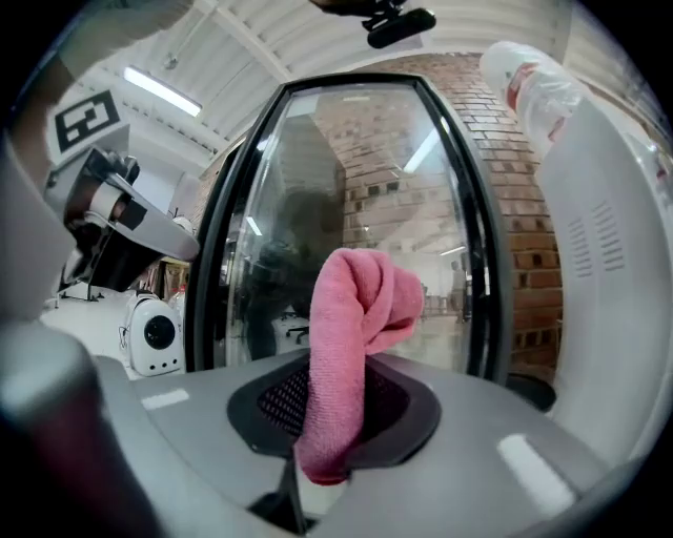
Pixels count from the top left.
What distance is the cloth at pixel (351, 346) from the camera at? 9 cm
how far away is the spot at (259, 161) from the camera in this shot 22 cm
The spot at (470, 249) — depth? 15 cm
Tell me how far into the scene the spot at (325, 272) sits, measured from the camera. 10 cm
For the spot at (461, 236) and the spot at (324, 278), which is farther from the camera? the spot at (461, 236)
